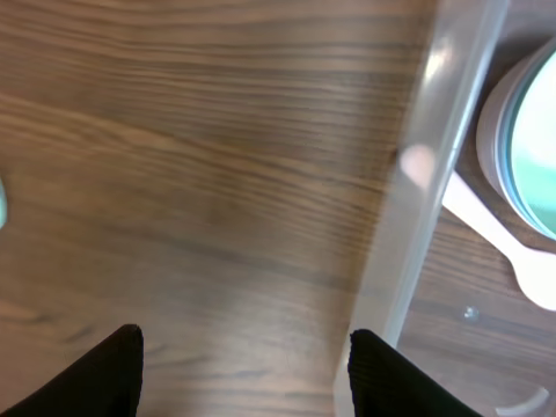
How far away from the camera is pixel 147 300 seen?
0.280 m

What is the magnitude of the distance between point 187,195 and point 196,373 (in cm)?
14.6

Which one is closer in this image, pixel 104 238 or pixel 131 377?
pixel 131 377

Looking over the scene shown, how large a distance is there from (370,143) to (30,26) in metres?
0.235

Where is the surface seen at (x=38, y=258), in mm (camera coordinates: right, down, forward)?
(-183, 39, 272)

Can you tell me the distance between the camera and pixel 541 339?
28.6cm

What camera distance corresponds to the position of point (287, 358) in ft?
0.955

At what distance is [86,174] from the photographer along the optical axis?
25.6 cm

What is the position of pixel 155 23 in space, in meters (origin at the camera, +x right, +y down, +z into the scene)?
(-0.078, -0.117, 0.232)

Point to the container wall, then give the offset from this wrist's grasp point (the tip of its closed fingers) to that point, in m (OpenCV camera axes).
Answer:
[438, 175], offset (0.114, -0.056, 0.162)

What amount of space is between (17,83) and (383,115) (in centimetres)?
24.5

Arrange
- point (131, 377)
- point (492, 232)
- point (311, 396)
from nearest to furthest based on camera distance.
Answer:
point (131, 377), point (492, 232), point (311, 396)

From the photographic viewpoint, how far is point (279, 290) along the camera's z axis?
0.277m

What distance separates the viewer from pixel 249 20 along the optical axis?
23.3 cm

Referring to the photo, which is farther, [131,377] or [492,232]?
[492,232]

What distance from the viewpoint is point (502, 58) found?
239 millimetres

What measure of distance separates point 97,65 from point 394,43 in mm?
190

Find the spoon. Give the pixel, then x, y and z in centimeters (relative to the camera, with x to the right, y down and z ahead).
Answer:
(514, 250), at (16.1, 2.9, 26.8)

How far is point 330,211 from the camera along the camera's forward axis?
263mm
